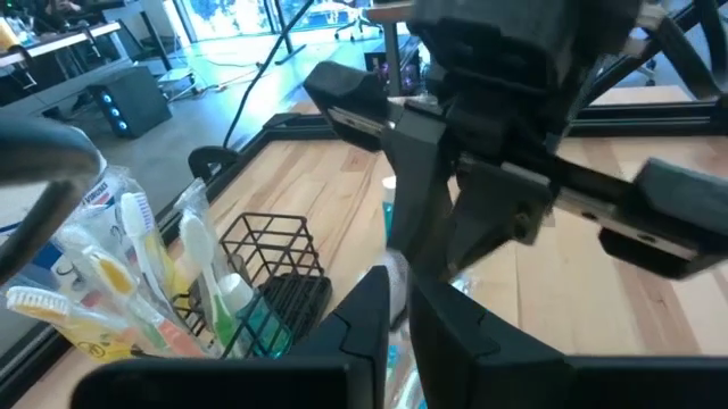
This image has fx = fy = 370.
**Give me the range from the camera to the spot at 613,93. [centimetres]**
~61.9 cm

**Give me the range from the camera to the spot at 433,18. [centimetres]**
~11.8 cm

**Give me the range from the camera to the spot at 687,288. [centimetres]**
~32.8 cm

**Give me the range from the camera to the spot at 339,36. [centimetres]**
~439.3 cm

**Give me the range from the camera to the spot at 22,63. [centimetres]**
~259.3 cm

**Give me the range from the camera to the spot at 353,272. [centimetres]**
~41.2 cm

